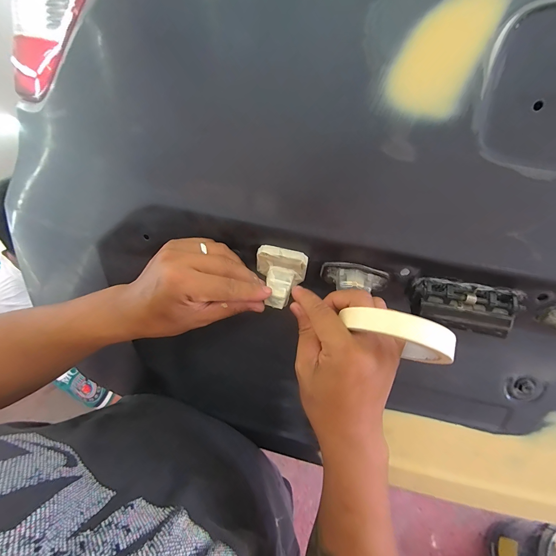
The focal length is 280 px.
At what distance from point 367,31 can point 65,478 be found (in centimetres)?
40.2

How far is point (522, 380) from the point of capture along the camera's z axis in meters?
0.321

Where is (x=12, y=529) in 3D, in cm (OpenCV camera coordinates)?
(-15.8, 14.9, 16.8)

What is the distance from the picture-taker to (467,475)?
1.164 feet

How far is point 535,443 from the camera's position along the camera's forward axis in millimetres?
333

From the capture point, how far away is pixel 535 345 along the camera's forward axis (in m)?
0.313

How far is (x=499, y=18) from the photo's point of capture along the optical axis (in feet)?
0.622

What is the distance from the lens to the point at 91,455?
25.2cm

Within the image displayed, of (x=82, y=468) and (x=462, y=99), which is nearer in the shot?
(x=462, y=99)

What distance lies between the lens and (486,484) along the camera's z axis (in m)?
0.354

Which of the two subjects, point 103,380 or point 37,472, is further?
point 103,380

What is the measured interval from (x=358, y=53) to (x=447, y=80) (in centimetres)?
7.0

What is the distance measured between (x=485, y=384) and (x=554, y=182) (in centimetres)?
23.0

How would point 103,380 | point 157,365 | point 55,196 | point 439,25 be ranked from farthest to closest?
point 103,380 > point 55,196 > point 157,365 > point 439,25

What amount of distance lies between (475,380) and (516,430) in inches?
3.12

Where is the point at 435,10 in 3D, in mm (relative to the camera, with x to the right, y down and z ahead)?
(110, -186, 194)

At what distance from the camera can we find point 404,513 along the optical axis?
1.163 metres

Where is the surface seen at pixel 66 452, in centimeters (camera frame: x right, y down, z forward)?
(-17.5, 14.4, 23.3)

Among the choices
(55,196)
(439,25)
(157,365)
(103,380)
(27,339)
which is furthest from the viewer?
(103,380)

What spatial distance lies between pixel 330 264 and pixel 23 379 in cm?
34.3

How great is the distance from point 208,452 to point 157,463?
6.1 cm

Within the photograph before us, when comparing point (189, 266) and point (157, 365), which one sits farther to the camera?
point (157, 365)

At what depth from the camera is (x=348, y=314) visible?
0.241 meters
